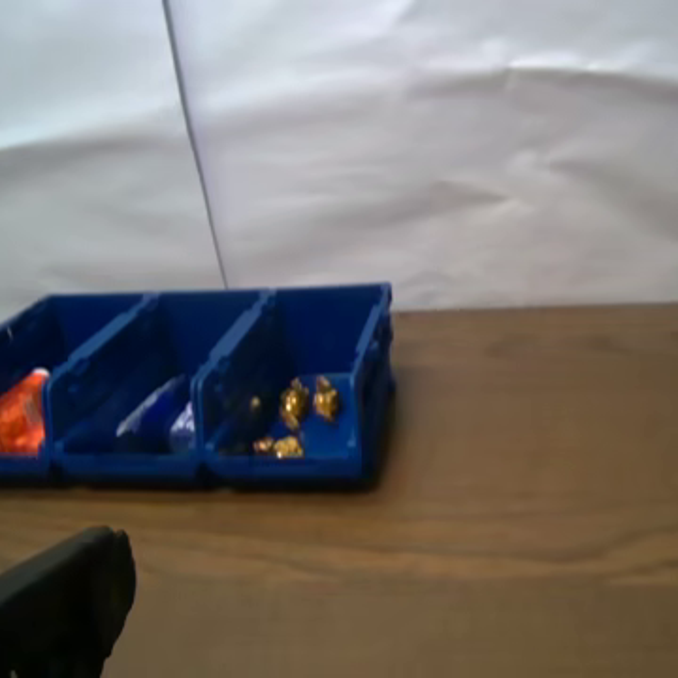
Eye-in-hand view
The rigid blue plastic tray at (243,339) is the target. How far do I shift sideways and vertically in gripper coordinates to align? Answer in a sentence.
To line the gripper up with the rigid blue plastic tray at (243,339) in its own frame, it should move 0.129 m left and 0.121 m down.
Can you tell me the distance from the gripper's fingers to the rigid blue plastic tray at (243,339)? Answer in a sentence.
Measured from the fingertips, the rigid blue plastic tray is 0.342 m away.
